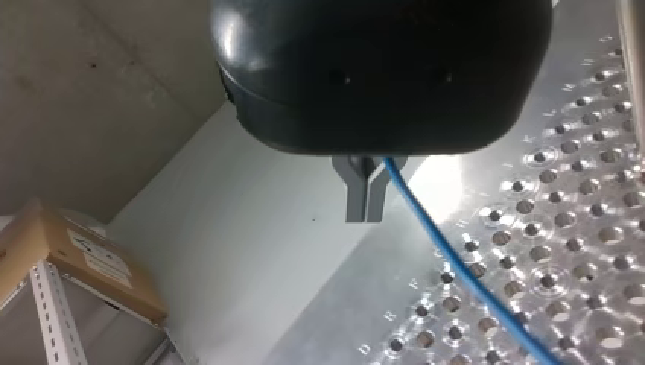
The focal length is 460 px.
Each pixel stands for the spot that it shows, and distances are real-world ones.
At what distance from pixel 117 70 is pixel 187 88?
0.321m

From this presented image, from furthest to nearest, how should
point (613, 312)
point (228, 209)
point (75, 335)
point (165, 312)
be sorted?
point (228, 209) → point (165, 312) → point (75, 335) → point (613, 312)

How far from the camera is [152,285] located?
5.242ft

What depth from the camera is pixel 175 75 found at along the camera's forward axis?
2.214 metres

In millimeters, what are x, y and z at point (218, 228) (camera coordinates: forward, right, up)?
(1664, -394, -115)

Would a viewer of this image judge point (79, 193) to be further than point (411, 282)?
Yes

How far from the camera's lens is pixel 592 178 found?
216mm

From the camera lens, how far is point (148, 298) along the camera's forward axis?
1.406 metres

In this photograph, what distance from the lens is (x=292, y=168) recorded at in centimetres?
165.7

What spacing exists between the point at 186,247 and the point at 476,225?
1.598 meters

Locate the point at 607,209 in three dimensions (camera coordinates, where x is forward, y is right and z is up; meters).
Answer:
(0.203, 0.122, -0.005)

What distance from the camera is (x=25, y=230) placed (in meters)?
1.393

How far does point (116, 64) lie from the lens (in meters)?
2.058

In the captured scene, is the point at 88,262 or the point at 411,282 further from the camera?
the point at 88,262

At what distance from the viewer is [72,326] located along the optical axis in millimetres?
910

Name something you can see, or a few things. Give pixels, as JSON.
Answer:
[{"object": "cable", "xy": [455, 266]}]

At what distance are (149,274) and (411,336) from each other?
1.640 m

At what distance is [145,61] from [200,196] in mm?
728
